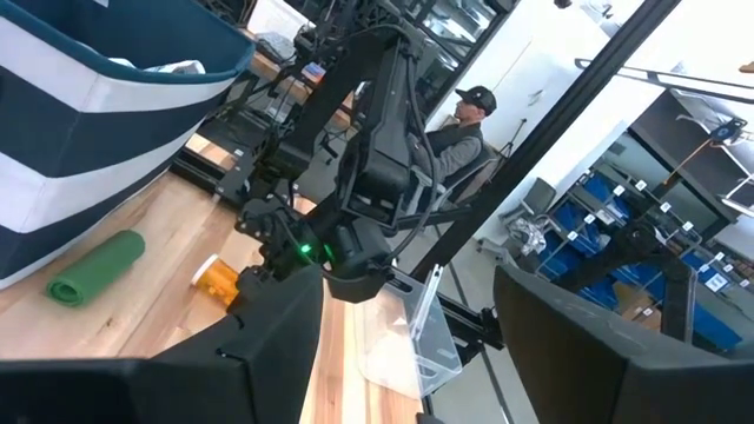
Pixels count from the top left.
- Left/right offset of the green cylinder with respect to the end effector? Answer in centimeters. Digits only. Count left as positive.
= 30.4
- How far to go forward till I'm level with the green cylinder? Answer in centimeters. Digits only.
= 23.4
